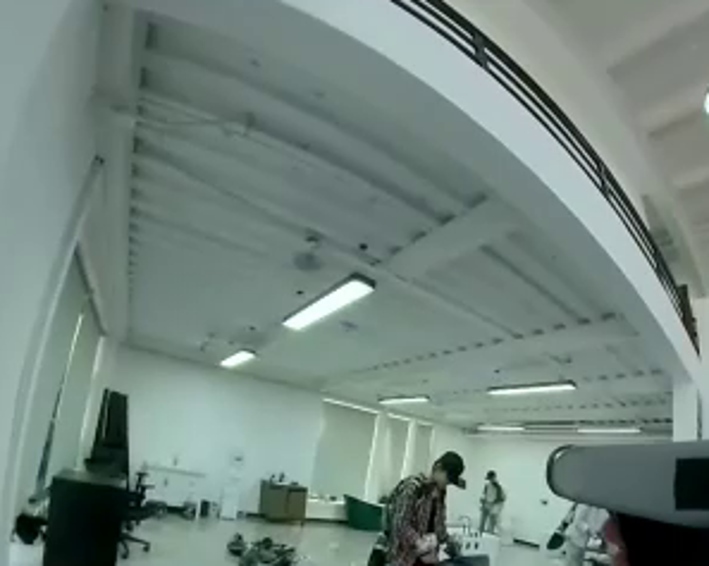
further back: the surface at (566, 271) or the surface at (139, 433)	surface at (139, 433)
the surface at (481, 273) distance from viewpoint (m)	2.80
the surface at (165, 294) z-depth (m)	3.66
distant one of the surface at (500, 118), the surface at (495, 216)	surface at (495, 216)
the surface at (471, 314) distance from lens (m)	3.32
